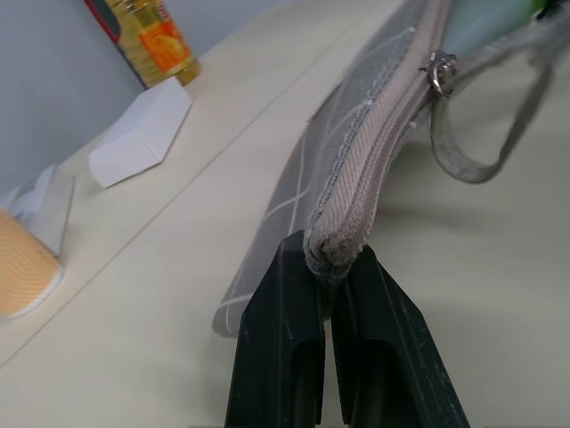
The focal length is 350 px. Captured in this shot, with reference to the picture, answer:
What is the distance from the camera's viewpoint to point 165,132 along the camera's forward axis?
406 millimetres

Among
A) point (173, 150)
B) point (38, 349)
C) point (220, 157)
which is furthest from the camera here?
point (173, 150)

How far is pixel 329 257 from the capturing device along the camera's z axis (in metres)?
0.068

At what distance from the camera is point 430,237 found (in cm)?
14.5

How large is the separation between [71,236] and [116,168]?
8.5 centimetres

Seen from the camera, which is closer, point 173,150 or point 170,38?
point 173,150

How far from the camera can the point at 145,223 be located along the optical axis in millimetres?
298

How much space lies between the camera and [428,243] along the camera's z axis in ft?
0.470

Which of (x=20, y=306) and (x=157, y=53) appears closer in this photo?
(x=20, y=306)

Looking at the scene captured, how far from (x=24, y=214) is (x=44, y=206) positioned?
0.019 meters

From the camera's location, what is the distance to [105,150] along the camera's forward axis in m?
0.373

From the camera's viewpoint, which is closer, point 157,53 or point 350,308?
point 350,308

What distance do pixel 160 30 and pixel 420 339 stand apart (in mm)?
611

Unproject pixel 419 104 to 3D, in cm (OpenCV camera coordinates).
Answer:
(3.3, -2.6, 8.5)

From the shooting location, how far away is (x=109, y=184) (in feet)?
1.290

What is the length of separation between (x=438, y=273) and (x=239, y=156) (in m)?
0.210

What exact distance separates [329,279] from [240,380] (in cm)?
2.5

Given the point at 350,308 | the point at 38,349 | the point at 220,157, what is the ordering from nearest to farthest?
the point at 350,308 → the point at 38,349 → the point at 220,157

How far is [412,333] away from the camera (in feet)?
0.206

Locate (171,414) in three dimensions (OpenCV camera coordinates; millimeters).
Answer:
(-49, 86, 150)

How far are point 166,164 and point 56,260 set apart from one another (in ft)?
0.450

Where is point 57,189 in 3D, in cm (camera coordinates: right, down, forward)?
(-26.3, -2.8, 40.5)

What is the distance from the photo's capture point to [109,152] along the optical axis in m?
0.373
